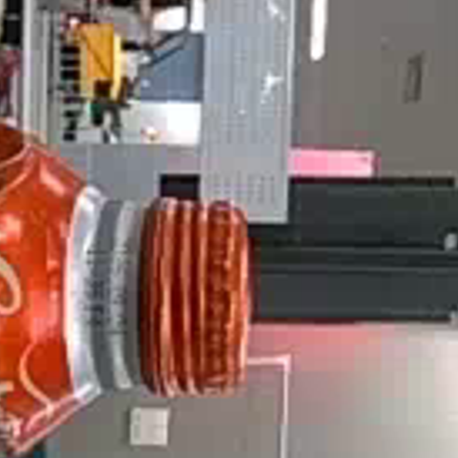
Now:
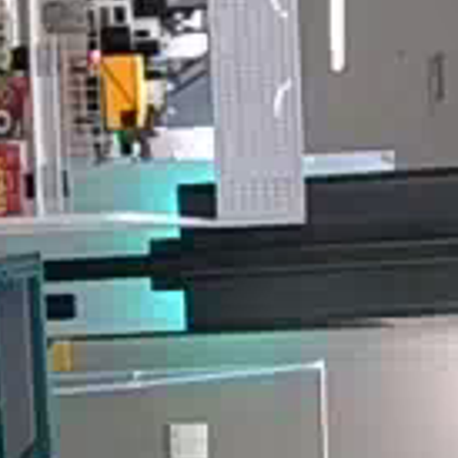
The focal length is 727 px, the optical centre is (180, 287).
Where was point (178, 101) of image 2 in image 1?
[153, 75]
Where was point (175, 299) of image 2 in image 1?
hidden
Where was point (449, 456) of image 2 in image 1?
[402, 456]
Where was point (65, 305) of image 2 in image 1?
hidden
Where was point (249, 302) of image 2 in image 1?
hidden
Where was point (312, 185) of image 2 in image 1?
[296, 185]
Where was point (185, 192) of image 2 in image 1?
[167, 182]
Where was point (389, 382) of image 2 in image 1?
[350, 381]
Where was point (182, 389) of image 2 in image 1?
hidden
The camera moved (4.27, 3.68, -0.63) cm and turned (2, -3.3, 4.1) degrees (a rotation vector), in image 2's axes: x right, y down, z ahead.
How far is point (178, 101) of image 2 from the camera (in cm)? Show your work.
Same point in image 1: (153, 75)
Lens distortion: small
Without the rotation = (153, 75) rotated by (-2, 3.3, -4.1) degrees = (181, 103)
Shift in x = 181 - 178 = 3 px, too small to triangulate
Estimated depth ≈ 864.6 cm
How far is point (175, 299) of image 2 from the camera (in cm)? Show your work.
Same point in image 1: hidden, so can't triangulate
Estimated depth ≈ 236.2 cm
